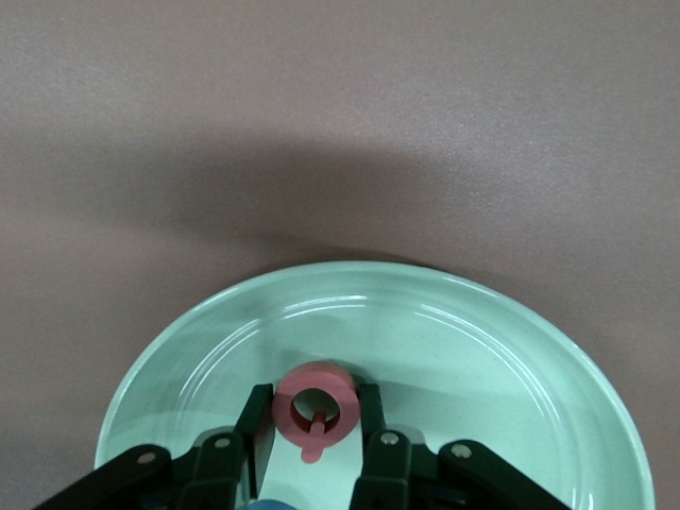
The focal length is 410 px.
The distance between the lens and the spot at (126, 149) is 14.9 centimeters.
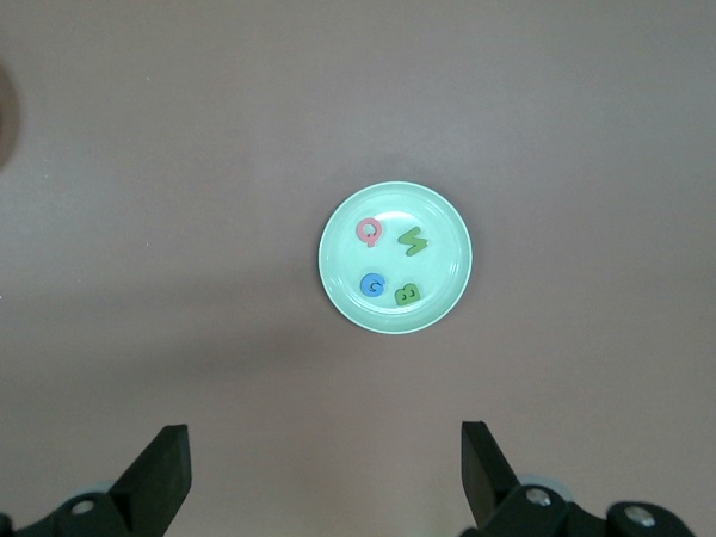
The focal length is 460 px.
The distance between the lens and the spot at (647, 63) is 58.5 centimeters.
